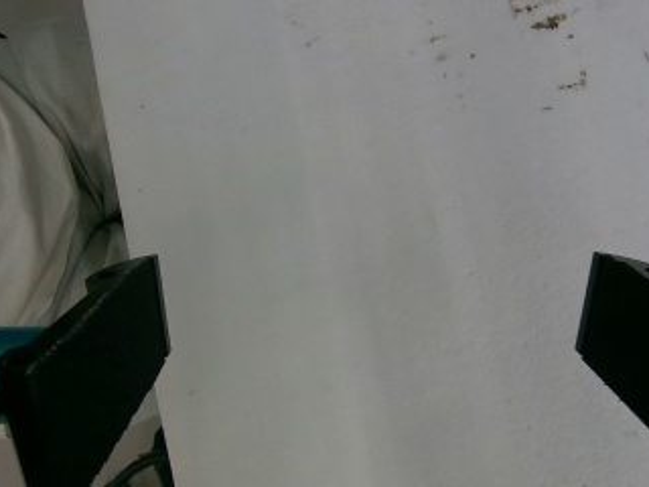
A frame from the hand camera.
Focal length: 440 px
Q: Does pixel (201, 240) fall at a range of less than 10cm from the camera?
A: No
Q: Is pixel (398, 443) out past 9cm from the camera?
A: Yes
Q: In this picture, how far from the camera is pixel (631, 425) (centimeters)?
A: 19.6cm, roughly.
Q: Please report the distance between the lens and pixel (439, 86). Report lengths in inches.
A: Pixel (439, 86) sits about 8.7in away.
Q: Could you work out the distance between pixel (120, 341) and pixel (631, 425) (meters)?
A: It comes to 0.219m.
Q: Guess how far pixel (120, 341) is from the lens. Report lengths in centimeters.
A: About 7.9cm.
